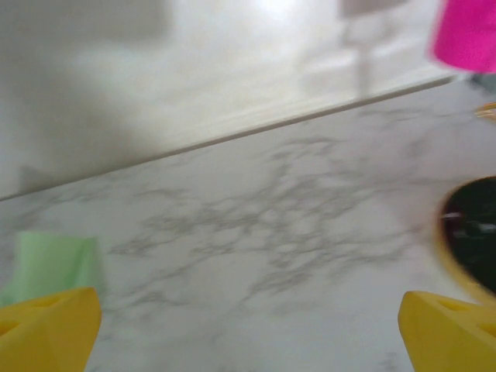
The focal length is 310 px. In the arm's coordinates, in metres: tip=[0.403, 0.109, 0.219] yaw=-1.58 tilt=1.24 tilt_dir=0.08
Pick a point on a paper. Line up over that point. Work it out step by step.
Paper: at (54, 263)
Where the gripper would land: below the image
Gap right in the image ≈ -0.294 m
Gap up in the image ≈ 0.159 m
Image right, in the arm's axes = (cos(yaw), sin(yaw)) = (cos(-1.58), sin(-1.58)) = (-0.009, -1.000)
Image up, in the arm's axes = (-sin(yaw), cos(yaw)) = (1.000, -0.009)
Move = gap right · image right + gap up · image up = -0.294 · (-0.009, -1.000) + 0.159 · (1.000, -0.009) = (0.162, 0.293) m
New position = tip + move = (0.403, 0.109) + (0.162, 0.293) = (0.565, 0.402) m
Distance to move = √(0.162² + 0.293²) = 0.335 m
Lined up to begin with (within 0.02 m)? 0.335 ≥ 0.02, so no
